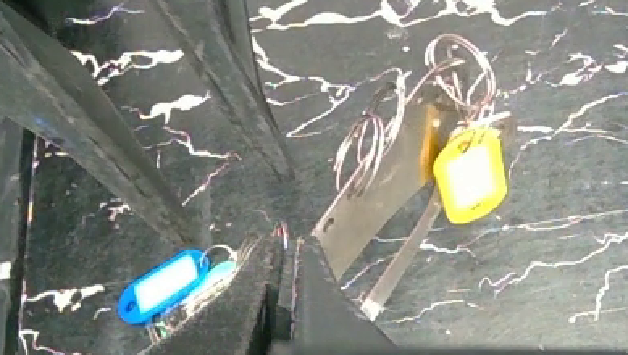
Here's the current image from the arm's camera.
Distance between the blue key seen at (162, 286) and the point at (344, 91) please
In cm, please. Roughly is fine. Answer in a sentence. The distance separating the blue key seen at (162, 286) and the point at (344, 91) is roughly 13cm.
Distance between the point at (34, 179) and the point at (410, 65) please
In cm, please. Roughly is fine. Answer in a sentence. The distance separating the point at (34, 179) and the point at (410, 65) is roughly 21cm.
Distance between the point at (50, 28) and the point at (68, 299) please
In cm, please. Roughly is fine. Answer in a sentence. The distance separating the point at (50, 28) and the point at (68, 299) is roughly 19cm.
